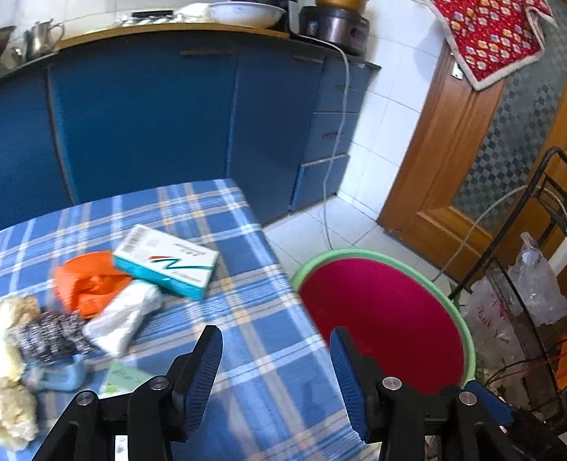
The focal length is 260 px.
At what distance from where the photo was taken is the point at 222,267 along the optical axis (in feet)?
0.847

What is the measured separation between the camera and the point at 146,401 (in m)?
0.058

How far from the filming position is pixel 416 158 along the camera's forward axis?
3.444ft

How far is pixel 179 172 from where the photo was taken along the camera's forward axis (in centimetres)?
68.0

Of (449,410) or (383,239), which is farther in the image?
(383,239)

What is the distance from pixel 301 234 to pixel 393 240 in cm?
50.1

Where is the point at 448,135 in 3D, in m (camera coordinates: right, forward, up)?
(0.687, 0.906, 0.420)

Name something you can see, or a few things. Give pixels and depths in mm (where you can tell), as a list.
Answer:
- speckled wad (51, 337)
- white packet (124, 318): 172 mm
- orange wrapper (88, 281): 174 mm
- blue plaid tablecloth (267, 399): 165 mm
- wooden door (477, 163): 873 mm

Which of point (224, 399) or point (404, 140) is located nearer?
point (224, 399)

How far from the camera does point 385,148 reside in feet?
3.935

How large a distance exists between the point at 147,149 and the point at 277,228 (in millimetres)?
731

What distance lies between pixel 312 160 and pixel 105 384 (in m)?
1.128

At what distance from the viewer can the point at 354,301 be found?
0.391m

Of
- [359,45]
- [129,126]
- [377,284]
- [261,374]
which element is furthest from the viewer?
[359,45]

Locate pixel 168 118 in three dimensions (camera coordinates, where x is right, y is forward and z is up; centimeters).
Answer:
(-27.3, 55.8, 28.0)

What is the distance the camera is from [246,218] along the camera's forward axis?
32.3 cm

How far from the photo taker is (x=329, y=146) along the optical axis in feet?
3.848

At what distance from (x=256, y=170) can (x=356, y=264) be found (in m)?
0.654
